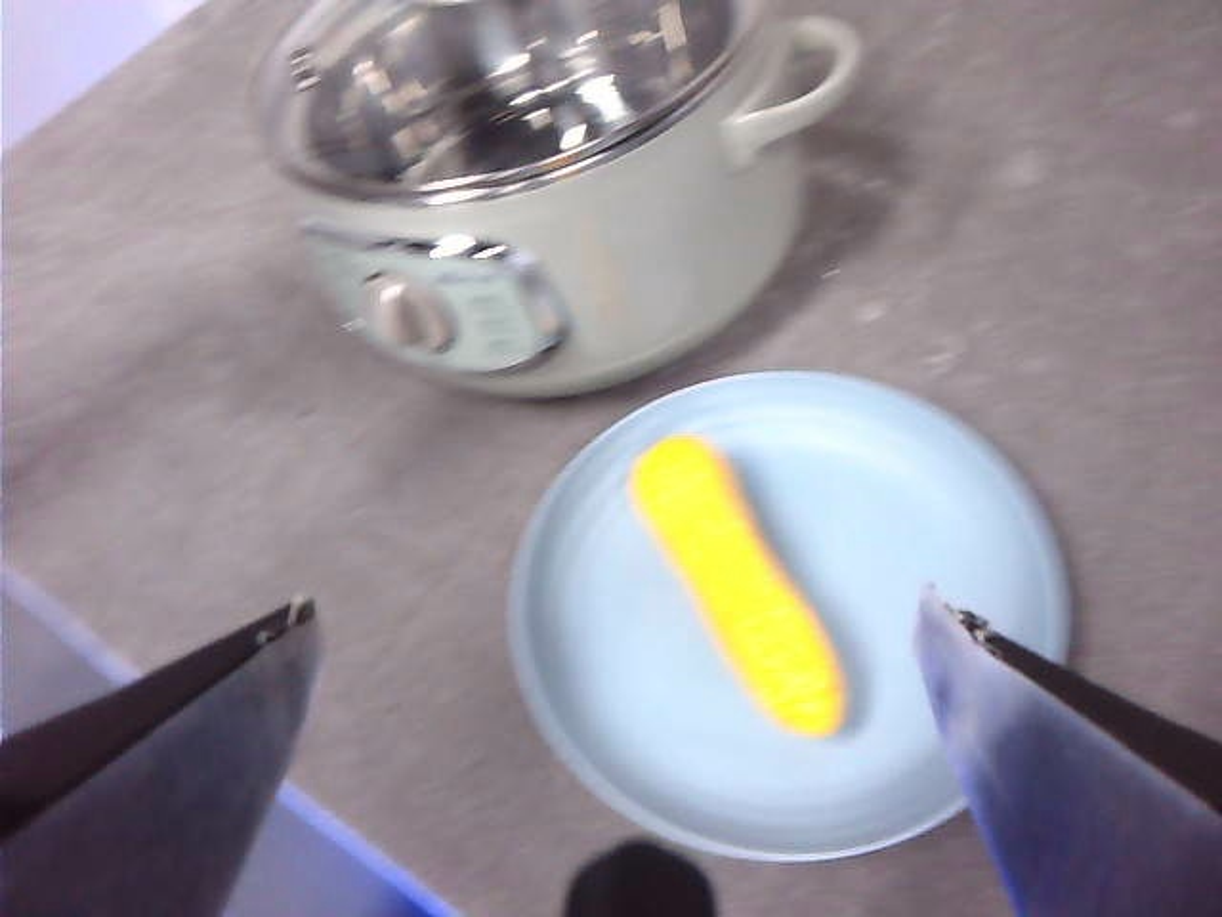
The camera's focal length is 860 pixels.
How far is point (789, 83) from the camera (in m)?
0.355
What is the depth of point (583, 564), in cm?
36.4
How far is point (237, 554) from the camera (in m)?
0.419
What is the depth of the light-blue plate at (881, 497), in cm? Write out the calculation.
Physical size ≈ 20.0 cm
Edge pixels: (637, 821), (923, 401)
Apparent size = √((923 − 637)² + (821 − 401)²) = 508 px
Depth = focal length × physical size / apparent size = 860 × 20.0 / 508 = 33.9 cm
